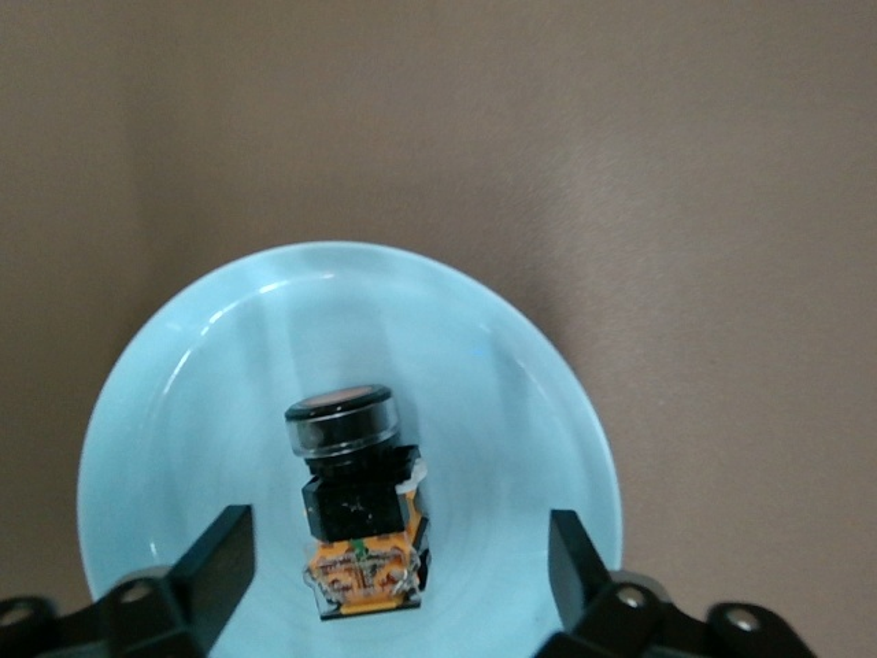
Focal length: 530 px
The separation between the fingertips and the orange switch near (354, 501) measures 2 cm.
